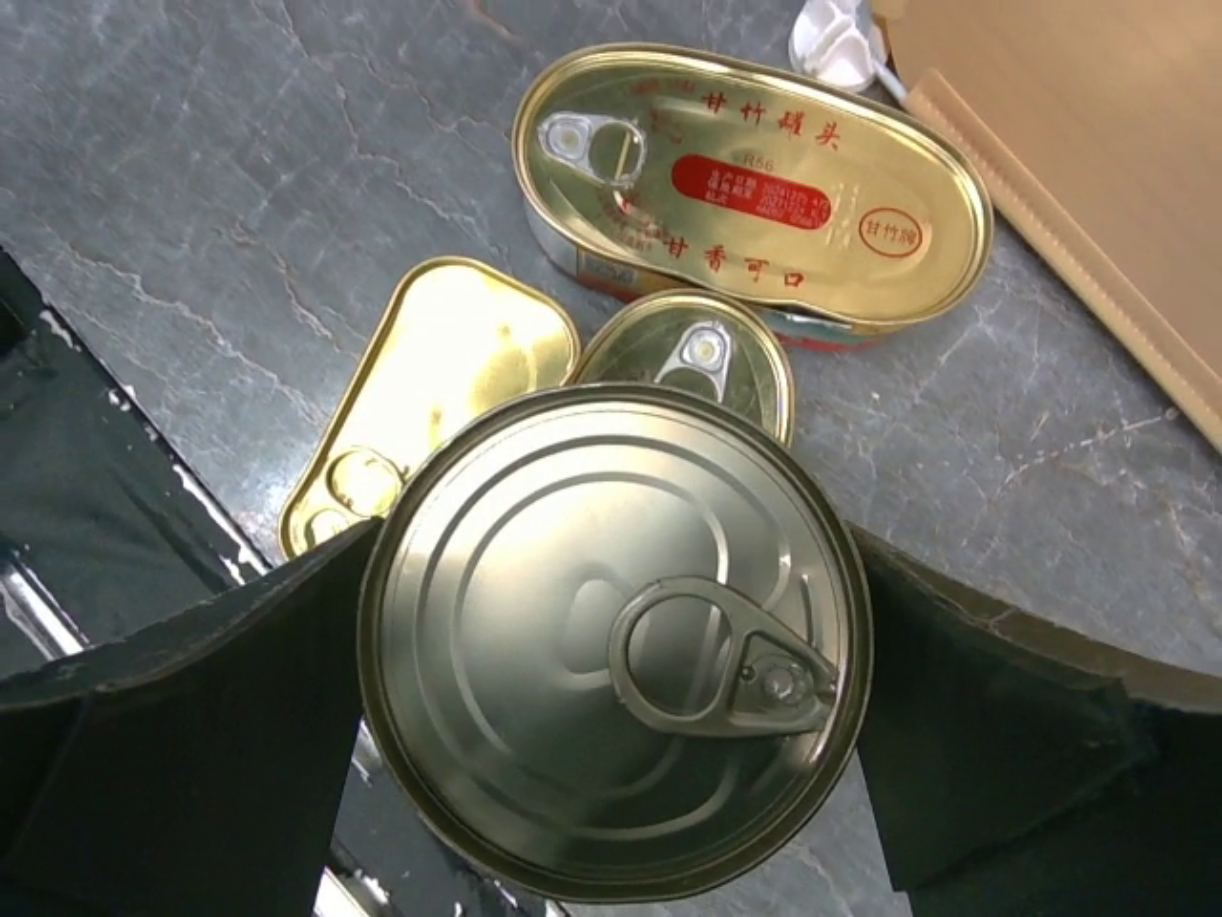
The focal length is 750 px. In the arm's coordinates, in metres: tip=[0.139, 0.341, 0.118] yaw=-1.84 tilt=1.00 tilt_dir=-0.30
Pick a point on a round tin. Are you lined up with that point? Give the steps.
Round tin: at (613, 640)
Where the gripper would land, going straight down: (601, 545)
Error right in the image: about 0.000 m
Error up in the image: about -0.014 m
Image right, in the arm's axes = (cos(yaw), sin(yaw)) = (cos(-1.84), sin(-1.84)) = (-0.266, -0.964)
Image up, in the arm's axes = (-sin(yaw), cos(yaw)) = (0.964, -0.266)
Move = error right * image right + error up * image up = 0.000 * (-0.266, -0.964) + (-0.014) * (0.964, -0.266) = (-0.013, 0.004) m
Goal = tip + move = (0.139, 0.341) + (-0.013, 0.004) = (0.126, 0.345) m
Length of the move = sqrt((-0.013)^2 + 0.004^2) = 0.014 m
Lined up (within 0.02 m)? 0.014 < 0.02, so yes
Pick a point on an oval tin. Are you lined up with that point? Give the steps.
Oval tin: at (676, 167)
Where the gripper would land, going straight down: (601, 545)
Error right in the image: about 0.025 m
Error up in the image: about 0.114 m
Image right, in the arm's axes = (cos(yaw), sin(yaw)) = (cos(-1.84), sin(-1.84)) = (-0.266, -0.964)
Image up, in the arm's axes = (-sin(yaw), cos(yaw)) = (0.964, -0.266)
Move = error right * image right + error up * image up = 0.025 * (-0.266, -0.964) + 0.114 * (0.964, -0.266) = (0.103, -0.054) m
Goal = tip + move = (0.139, 0.341) + (0.103, -0.054) = (0.242, 0.287) m
Length of the move = sqrt(0.103^2 + (-0.054)^2) = 0.116 m
Lined up (within 0.02 m)? 0.116 >= 0.02, so no
